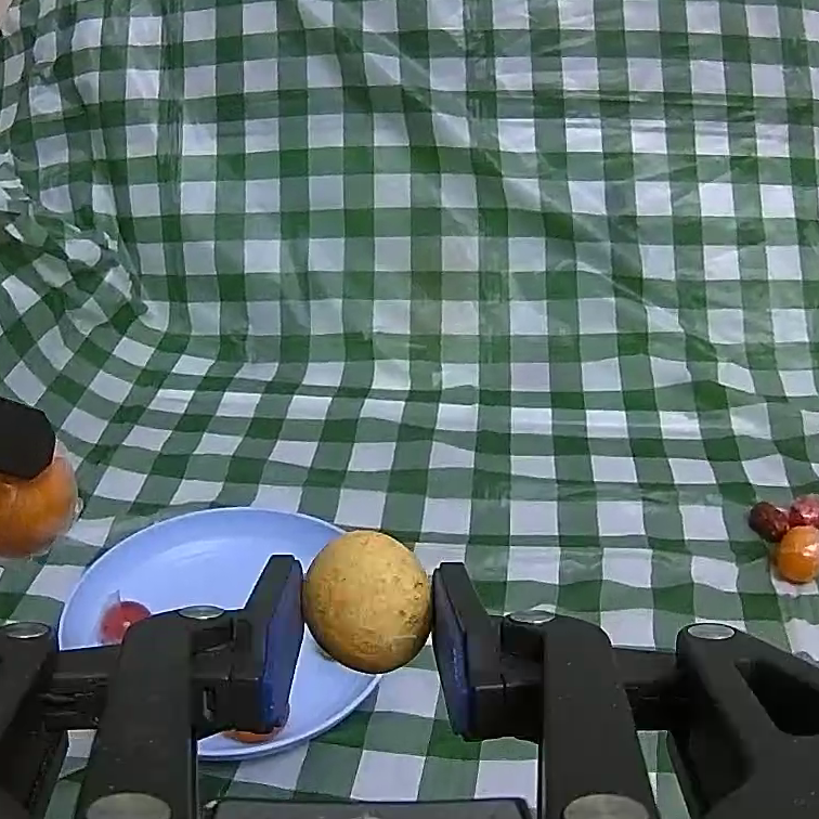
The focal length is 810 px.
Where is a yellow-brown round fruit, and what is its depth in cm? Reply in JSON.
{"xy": [368, 602], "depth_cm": 12.9}
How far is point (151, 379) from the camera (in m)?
0.72
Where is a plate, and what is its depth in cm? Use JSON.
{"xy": [204, 543], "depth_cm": 52.7}
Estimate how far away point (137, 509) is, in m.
0.57
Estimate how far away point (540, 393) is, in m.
0.69
